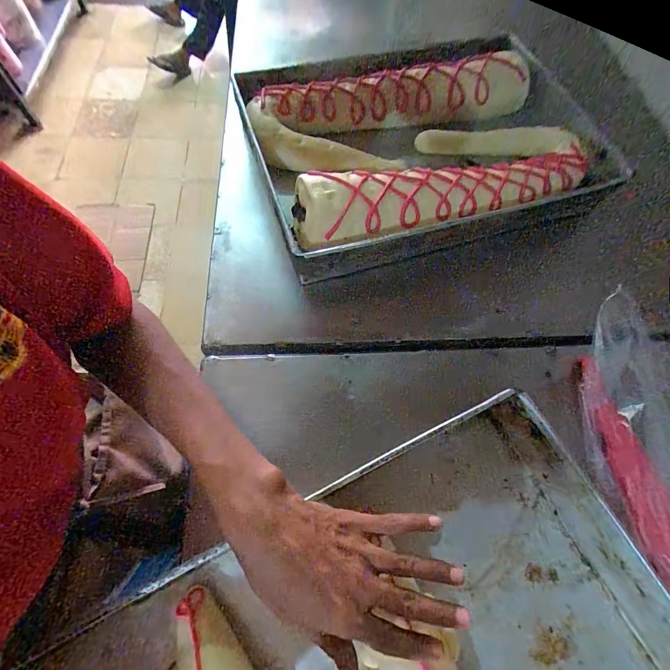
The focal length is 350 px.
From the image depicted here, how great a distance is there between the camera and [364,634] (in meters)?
0.238

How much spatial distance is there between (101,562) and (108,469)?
8.1cm

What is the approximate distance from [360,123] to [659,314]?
504 mm

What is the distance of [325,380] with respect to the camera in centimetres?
40.5

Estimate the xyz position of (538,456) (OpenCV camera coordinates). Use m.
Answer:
(0.210, 0.125, 0.359)

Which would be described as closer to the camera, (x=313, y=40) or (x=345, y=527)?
(x=345, y=527)

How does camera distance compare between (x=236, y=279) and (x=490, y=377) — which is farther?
(x=236, y=279)

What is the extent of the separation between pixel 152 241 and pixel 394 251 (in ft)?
5.410

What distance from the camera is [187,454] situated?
10.11 inches

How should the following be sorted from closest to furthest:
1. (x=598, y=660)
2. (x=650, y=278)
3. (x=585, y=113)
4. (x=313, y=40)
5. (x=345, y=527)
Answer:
(x=345, y=527)
(x=598, y=660)
(x=650, y=278)
(x=585, y=113)
(x=313, y=40)

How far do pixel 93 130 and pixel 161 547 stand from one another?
8.672 ft

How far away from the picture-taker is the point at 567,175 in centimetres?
52.2

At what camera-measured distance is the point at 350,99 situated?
0.546 meters

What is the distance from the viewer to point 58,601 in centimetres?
28.6

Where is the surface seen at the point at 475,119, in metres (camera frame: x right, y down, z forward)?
(0.252, -0.388, 0.624)

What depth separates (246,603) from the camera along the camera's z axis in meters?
0.314

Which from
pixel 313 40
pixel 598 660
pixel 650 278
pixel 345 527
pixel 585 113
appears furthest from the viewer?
pixel 313 40

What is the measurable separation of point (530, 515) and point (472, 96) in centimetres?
63.7

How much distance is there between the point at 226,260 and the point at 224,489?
1.027ft

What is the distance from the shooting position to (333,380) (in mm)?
406

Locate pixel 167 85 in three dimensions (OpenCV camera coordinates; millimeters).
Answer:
(-1089, -1619, 2253)

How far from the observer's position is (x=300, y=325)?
18.48 inches
